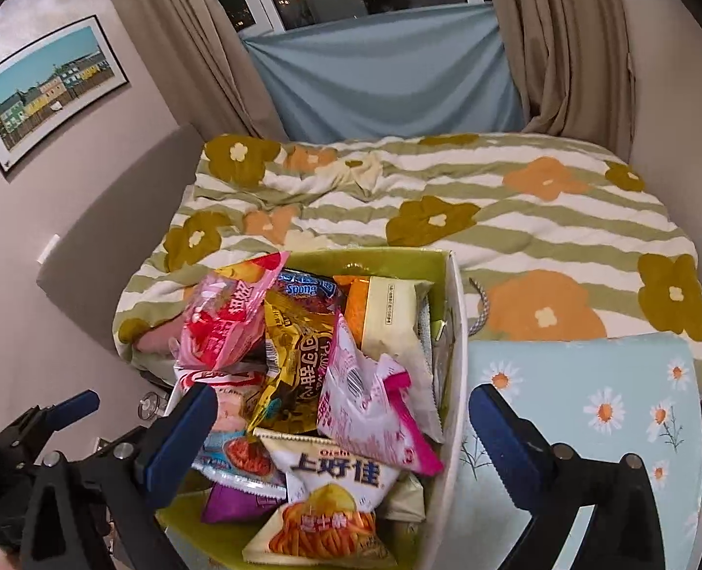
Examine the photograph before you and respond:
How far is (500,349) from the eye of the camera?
318 mm

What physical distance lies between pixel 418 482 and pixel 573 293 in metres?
0.539

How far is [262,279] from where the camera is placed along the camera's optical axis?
0.740 feet

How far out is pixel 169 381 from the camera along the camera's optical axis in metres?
0.906

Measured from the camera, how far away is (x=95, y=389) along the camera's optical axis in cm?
81.7

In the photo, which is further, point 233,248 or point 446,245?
point 233,248

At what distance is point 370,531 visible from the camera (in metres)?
0.145

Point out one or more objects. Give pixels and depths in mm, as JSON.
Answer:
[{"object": "yellow bag", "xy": [302, 359], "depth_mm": 213}, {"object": "light blue daisy table", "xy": [584, 408], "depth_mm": 235}, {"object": "pink striped strawberry bag", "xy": [221, 323], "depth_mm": 203}, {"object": "chips bag", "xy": [326, 510], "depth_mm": 146}, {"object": "flowered striped quilt", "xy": [438, 204], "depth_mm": 798}]

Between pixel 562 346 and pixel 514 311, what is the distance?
0.244 metres

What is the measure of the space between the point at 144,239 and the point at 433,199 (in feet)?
3.552

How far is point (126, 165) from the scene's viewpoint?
0.978 metres

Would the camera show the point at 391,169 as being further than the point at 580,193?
Yes

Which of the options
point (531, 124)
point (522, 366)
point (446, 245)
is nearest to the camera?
point (522, 366)

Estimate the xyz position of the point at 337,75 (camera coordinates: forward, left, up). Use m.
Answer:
(1.162, 0.056, 0.997)

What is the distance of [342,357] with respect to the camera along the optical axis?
0.188 metres

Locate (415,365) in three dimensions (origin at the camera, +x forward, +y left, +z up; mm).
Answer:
(225, -51, -62)

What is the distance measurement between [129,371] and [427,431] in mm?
1312

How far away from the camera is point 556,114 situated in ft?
2.805
